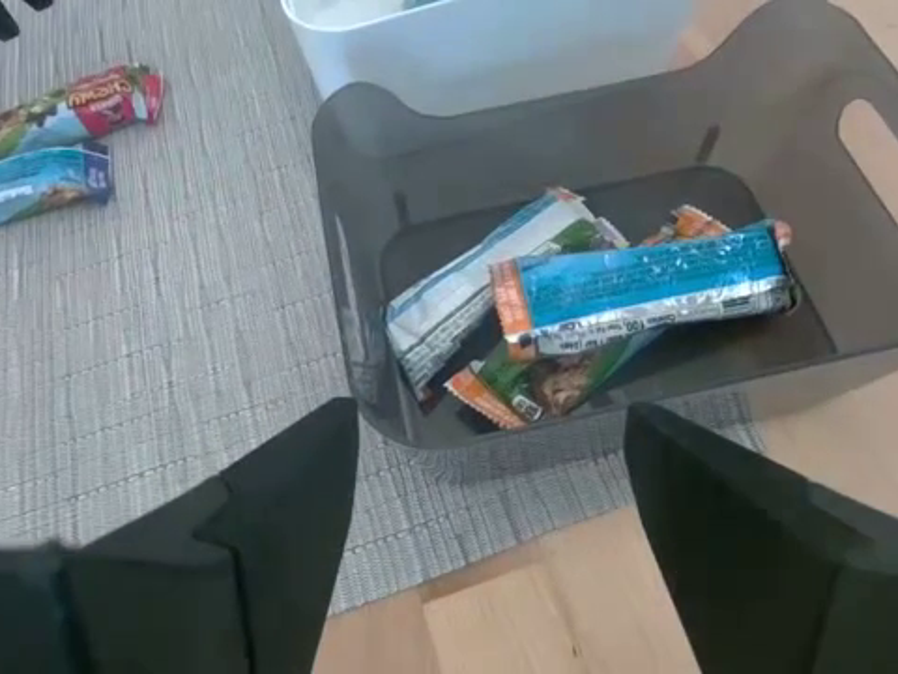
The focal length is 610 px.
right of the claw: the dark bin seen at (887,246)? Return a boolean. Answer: true
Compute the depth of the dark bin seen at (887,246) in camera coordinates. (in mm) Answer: 212 mm
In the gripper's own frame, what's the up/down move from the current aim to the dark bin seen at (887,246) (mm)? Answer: up 12 mm
